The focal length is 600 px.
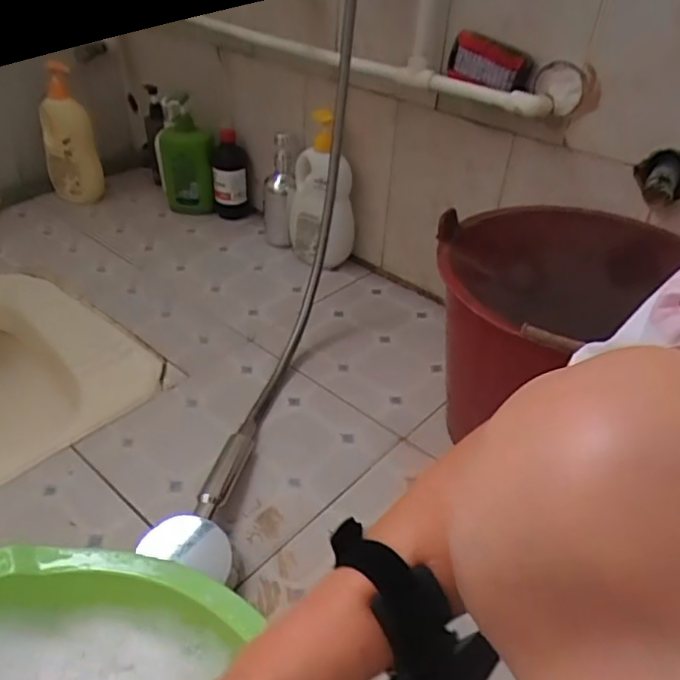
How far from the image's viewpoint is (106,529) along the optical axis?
662 millimetres

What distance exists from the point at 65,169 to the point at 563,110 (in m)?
0.962

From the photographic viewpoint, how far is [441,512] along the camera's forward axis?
1.040ft

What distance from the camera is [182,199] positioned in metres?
1.194

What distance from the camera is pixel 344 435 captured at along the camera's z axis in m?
0.776

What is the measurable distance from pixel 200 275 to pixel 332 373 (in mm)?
350

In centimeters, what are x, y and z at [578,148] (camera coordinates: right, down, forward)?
(29.5, -23.6, 73.5)

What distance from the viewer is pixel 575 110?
754 millimetres

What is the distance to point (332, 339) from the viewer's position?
3.050 ft

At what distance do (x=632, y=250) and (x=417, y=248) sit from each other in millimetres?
356

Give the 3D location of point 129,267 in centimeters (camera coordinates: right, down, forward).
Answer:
(-38.3, -13.2, 108.0)

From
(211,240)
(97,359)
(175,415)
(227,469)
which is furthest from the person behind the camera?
(211,240)

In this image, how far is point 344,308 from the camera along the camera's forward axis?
994mm

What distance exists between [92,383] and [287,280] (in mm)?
360

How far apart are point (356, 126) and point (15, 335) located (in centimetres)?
67.0

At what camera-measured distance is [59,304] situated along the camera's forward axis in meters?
0.987

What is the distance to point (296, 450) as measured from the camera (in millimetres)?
751

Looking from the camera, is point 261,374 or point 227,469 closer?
point 227,469

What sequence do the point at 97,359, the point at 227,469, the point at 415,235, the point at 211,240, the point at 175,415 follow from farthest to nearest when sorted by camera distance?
the point at 211,240, the point at 415,235, the point at 97,359, the point at 175,415, the point at 227,469

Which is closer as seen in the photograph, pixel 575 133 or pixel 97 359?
pixel 575 133

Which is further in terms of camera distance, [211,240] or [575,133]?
[211,240]

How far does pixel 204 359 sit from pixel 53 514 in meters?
0.308

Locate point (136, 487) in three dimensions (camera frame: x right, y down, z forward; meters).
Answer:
(-0.240, 0.174, 0.702)
